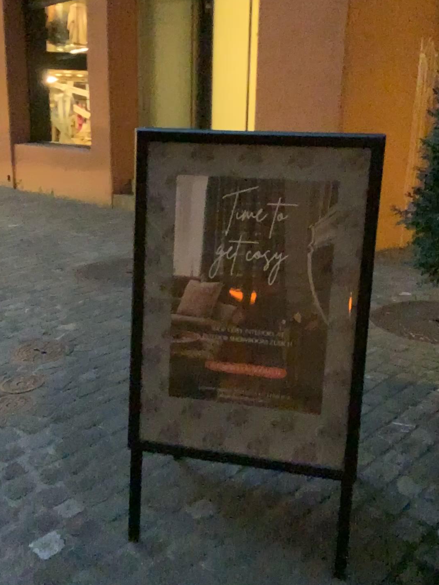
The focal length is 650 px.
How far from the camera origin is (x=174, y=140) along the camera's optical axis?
171cm

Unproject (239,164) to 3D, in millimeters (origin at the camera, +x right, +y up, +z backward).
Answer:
(50, 327, -1658)

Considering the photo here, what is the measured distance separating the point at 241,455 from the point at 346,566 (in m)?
0.41

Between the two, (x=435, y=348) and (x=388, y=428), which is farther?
(x=435, y=348)

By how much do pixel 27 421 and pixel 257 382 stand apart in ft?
3.77

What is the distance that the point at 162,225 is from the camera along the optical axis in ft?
5.69

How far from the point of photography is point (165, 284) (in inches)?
69.1

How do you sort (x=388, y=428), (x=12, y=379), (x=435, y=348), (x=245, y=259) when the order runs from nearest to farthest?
(x=245, y=259), (x=388, y=428), (x=12, y=379), (x=435, y=348)

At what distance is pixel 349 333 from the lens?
5.39ft

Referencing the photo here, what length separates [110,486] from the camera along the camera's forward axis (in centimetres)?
209

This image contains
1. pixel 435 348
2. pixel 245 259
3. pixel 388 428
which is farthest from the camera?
pixel 435 348

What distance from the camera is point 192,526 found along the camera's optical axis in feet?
6.24

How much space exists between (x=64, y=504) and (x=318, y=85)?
375 centimetres

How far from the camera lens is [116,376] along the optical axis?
2834mm

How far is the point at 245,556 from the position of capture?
1.78 m

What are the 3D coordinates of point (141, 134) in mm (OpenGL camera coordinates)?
(-214, 433, -1776)

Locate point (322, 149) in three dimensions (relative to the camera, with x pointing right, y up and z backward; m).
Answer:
(0.25, 0.35, -1.59)

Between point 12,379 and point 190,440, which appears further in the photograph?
point 12,379

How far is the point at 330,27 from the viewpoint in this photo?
4.66m

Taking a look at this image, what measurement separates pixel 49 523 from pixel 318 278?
3.53 ft

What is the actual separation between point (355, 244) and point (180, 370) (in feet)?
1.90

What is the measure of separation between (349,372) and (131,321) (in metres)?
0.61
